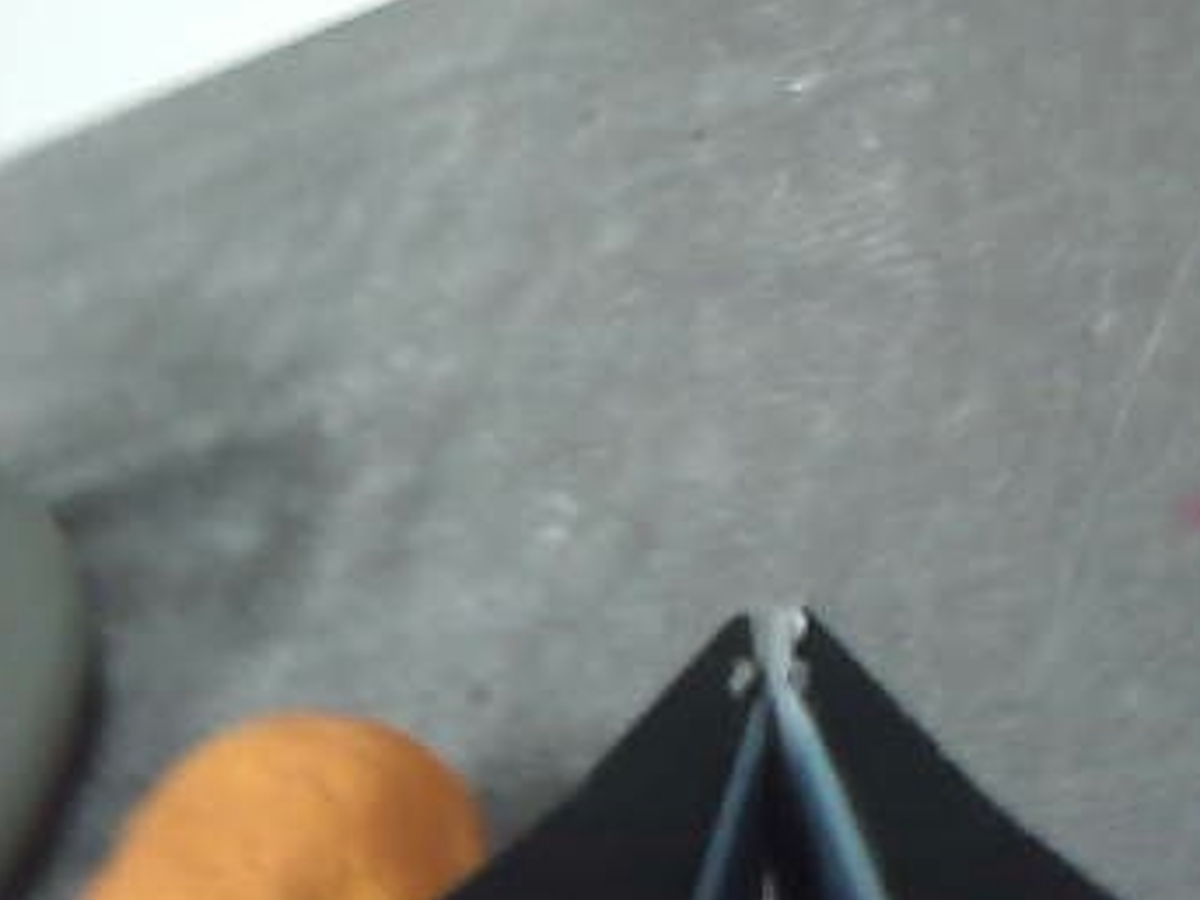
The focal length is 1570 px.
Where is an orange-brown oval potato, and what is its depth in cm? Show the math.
Pixel: (299, 835)
Opposite edges: (120, 840), (480, 829)
Apparent span = sqrt((480 - 120)**2 + (840 - 829)**2) = 360 px
Physical span ~ 5.7 cm
Distance from the camera = focal length * physical span / apparent span = 1570 * 5.7 / 360 = 24.9 cm
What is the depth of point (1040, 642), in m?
0.29
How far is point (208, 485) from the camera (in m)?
0.47
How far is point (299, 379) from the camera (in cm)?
50.3
